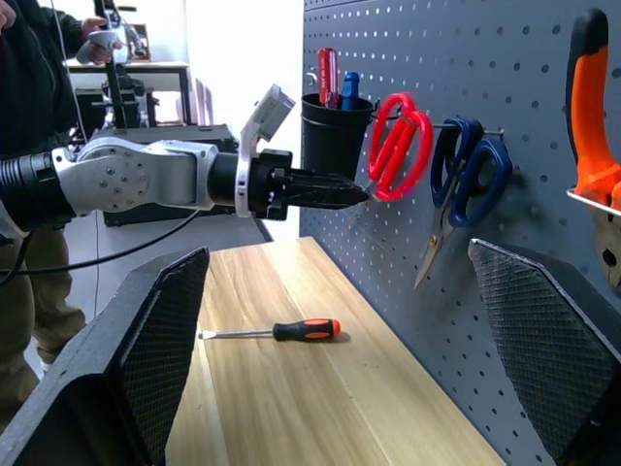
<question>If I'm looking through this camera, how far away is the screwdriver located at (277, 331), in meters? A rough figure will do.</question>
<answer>Its depth is about 0.48 m.</answer>
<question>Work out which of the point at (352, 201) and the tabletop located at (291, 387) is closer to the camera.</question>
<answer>The point at (352, 201) sits closer.</answer>
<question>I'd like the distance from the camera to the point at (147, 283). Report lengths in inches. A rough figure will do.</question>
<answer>I'd estimate 3 in.</answer>
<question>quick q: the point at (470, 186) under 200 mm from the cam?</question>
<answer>No</answer>
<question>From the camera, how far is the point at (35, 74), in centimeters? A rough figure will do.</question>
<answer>Roughly 91 cm from the viewpoint.</answer>
